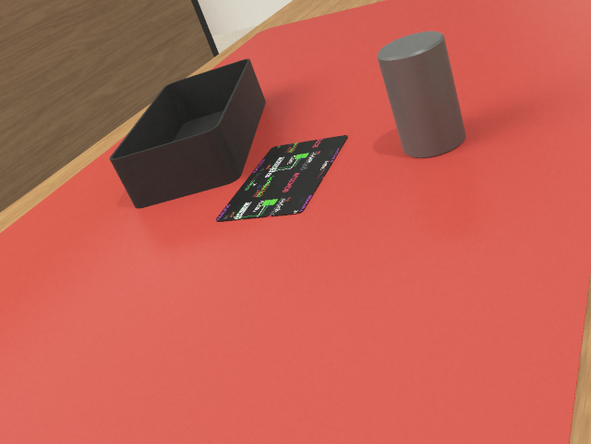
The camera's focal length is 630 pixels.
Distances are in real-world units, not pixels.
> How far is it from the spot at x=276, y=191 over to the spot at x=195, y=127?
Approx. 17 centimeters
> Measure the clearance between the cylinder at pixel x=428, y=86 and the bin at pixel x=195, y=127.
Approx. 10 centimeters
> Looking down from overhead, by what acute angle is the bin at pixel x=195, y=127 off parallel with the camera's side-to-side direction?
Approx. 85°
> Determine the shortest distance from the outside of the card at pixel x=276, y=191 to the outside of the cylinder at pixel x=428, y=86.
Approx. 4 centimeters
